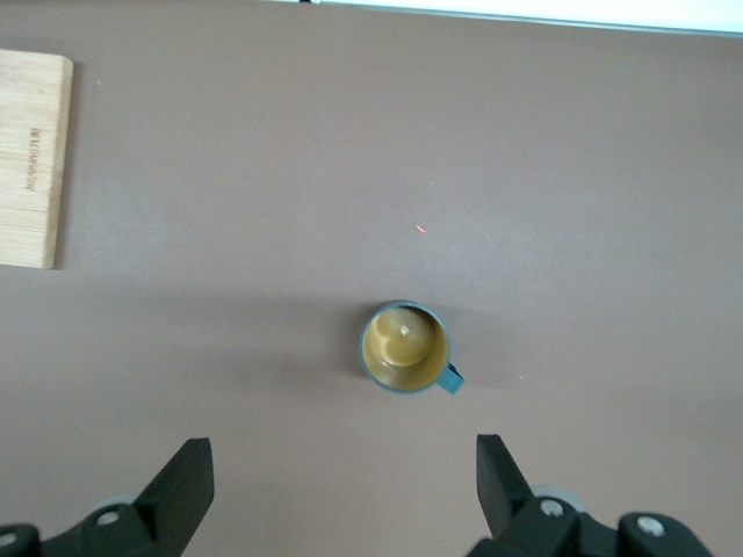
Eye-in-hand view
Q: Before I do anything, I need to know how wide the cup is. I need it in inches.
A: around 3.7 in
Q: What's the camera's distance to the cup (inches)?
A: around 19.4 in
